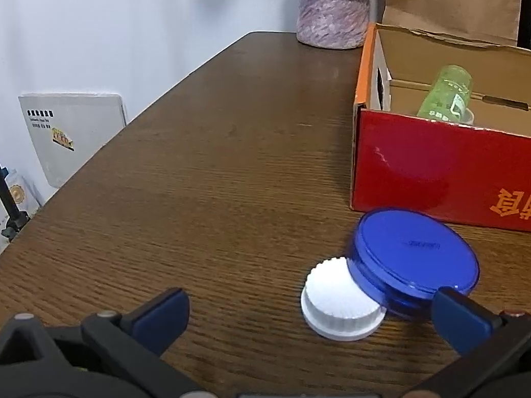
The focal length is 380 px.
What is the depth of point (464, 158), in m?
0.19
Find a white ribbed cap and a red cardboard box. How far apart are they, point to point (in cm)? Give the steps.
White ribbed cap: at (338, 311), depth ≈ 15.9 cm
Red cardboard box: at (506, 171), depth ≈ 19.4 cm
Difference in the image plane ≈ 11.6 cm
Depth difference = 19.4 − 15.9 = 3.5 cm
Straight-line distance = √(difference in the image plane² + depth difference²) = √(11.6² + 3.5²) = 12.1 cm
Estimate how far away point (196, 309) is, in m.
0.18
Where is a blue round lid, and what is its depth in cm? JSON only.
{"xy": [412, 256], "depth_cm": 17.2}
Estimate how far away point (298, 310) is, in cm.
17.8
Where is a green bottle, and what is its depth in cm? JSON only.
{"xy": [446, 101], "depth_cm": 25.0}
